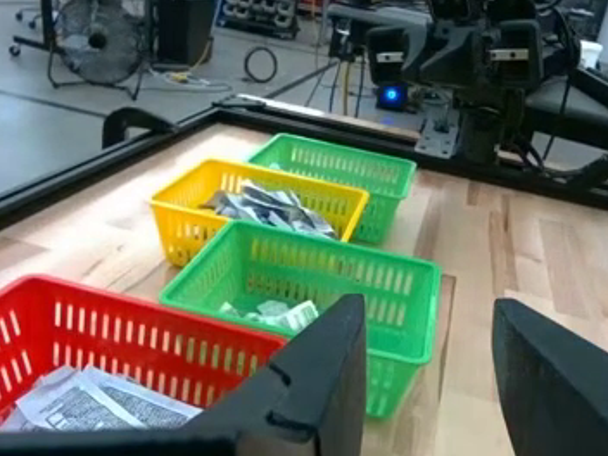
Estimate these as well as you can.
**How far away from the viewer does the surface at (543, 251) sit?
[A] 0.62 metres
[B] 1.24 metres**
[A] 0.62 metres

**Which is closest to the camera between the surface at (467, 306) and the surface at (139, 301)?
[A] the surface at (467, 306)
[B] the surface at (139, 301)**
[B] the surface at (139, 301)

**Judging by depth only, is the surface at (342, 370) nearer to the viewer than the surface at (503, 35)?
[A] Yes
[B] No**
[A] Yes

